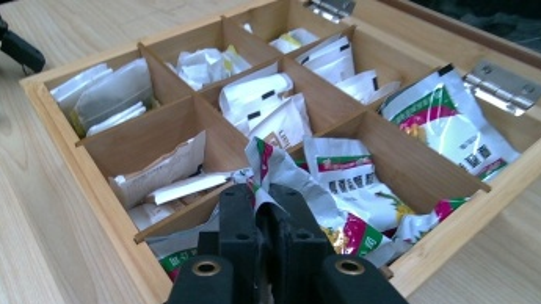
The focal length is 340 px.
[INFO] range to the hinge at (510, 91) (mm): 197
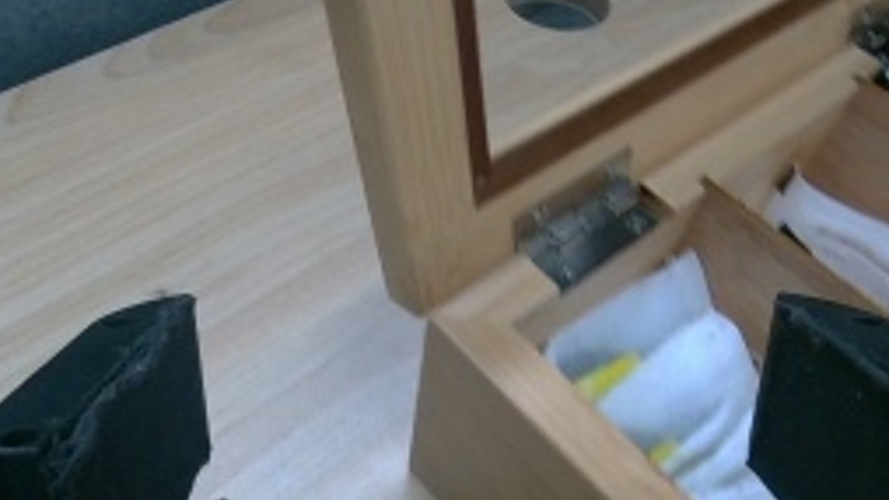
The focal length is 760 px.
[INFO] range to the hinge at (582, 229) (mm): 174
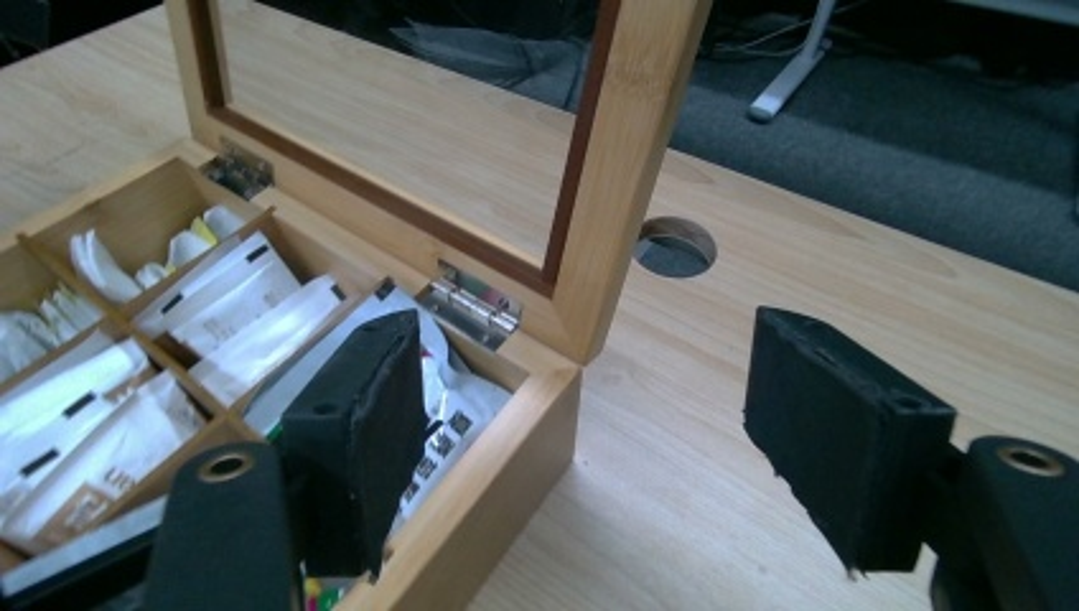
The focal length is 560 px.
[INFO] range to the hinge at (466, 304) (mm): 199
